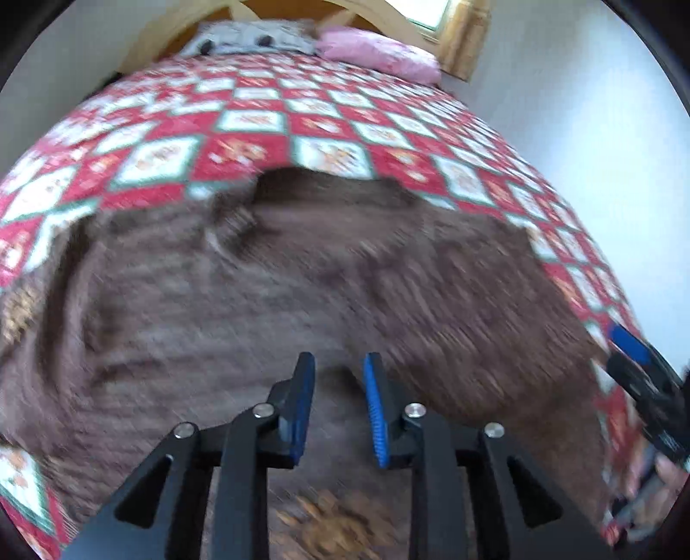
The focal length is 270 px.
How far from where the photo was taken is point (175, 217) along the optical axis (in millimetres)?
162

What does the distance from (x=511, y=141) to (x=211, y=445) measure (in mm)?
2236

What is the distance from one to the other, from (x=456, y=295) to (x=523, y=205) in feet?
1.095

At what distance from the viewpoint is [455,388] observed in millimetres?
141

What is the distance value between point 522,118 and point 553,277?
1.925m

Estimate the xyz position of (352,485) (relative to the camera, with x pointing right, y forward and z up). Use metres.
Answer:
(0.007, 0.104, -0.094)

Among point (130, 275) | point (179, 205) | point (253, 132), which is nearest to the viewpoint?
point (130, 275)

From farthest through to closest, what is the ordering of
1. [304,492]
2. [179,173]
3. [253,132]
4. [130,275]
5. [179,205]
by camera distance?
[253,132], [179,173], [179,205], [130,275], [304,492]

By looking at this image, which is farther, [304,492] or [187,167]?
[187,167]

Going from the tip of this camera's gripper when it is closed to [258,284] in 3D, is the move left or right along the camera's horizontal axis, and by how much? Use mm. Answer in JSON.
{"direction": "left", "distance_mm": 47}

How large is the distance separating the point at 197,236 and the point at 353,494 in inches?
7.09

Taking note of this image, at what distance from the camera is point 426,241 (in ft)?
0.678

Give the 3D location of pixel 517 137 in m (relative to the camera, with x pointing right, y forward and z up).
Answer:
(1.318, 1.345, 1.147)

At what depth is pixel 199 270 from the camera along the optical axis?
0.483 feet

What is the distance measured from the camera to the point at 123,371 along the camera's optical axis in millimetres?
103

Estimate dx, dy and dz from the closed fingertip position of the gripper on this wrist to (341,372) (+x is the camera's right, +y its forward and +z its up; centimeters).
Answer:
(0.2, 0.6, -0.7)

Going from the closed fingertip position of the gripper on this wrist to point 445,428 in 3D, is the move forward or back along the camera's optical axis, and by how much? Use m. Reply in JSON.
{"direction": "back", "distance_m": 0.064}

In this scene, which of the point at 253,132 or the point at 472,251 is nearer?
the point at 472,251

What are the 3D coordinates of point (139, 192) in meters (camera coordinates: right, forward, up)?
(-0.177, 0.174, 0.091)

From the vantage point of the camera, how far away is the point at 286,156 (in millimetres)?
240

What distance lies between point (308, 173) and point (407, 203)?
0.093 meters

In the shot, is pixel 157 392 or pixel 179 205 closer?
pixel 157 392

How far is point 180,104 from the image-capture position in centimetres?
31.2

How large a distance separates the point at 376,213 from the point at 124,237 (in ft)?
0.668

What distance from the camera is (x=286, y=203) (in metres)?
0.199

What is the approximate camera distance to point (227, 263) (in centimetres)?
15.5

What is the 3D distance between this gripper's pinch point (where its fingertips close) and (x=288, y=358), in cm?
2.6
